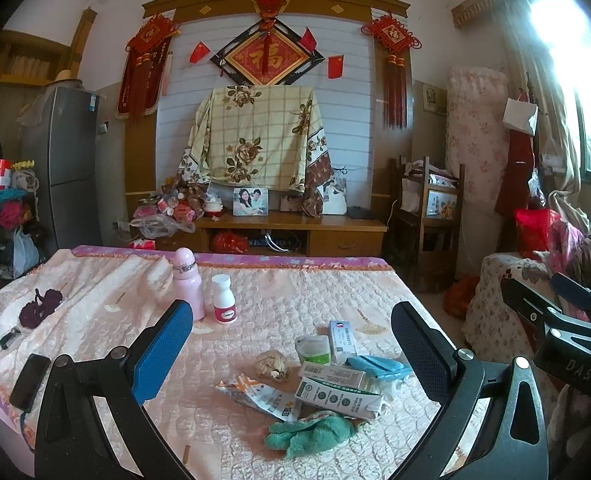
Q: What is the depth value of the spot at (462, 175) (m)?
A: around 1.31 m
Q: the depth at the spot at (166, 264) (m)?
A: around 0.73 m
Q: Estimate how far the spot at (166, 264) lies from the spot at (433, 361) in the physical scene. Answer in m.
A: around 0.83 m
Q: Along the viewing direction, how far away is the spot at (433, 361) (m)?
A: around 0.07 m
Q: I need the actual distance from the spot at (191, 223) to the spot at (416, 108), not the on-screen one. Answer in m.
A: around 1.99 m
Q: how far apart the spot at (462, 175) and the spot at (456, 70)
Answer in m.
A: around 0.90 m
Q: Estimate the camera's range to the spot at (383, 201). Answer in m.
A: around 1.79 m
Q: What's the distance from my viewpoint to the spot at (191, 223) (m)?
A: around 1.43 m
